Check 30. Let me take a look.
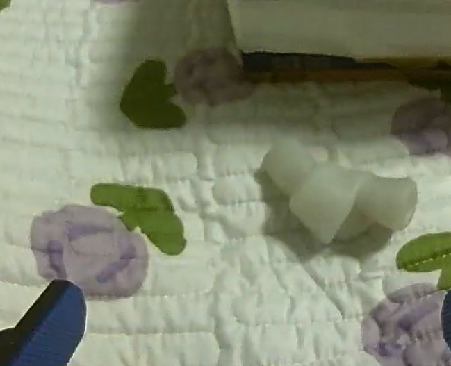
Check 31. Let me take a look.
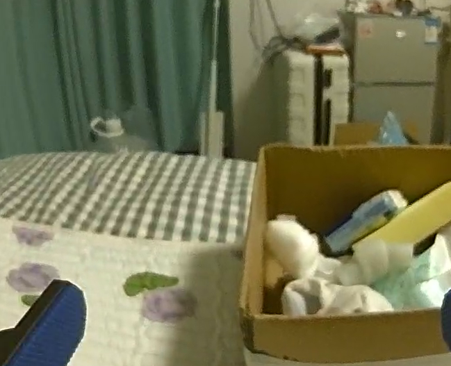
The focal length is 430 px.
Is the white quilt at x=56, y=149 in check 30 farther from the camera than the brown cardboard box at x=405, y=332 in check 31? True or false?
False.

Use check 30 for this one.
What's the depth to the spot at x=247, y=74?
0.222 meters.

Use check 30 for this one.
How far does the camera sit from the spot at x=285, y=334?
0.155 meters.

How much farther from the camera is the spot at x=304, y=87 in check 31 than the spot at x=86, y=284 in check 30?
1.574 meters.

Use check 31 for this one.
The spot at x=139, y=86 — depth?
2.210 meters.

